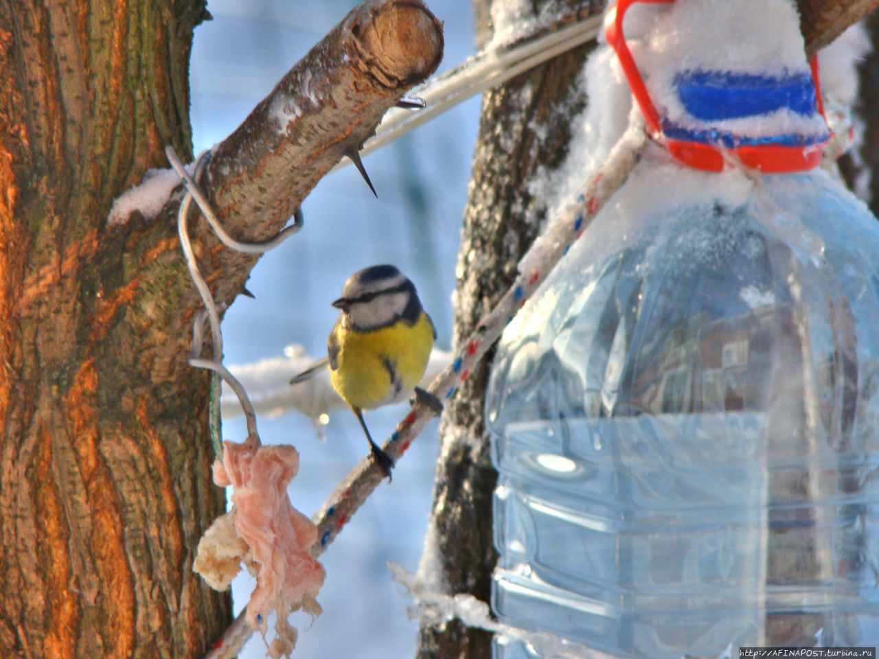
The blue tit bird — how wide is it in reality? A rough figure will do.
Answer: Around 5 cm
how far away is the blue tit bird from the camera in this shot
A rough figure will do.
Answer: Around 63 cm
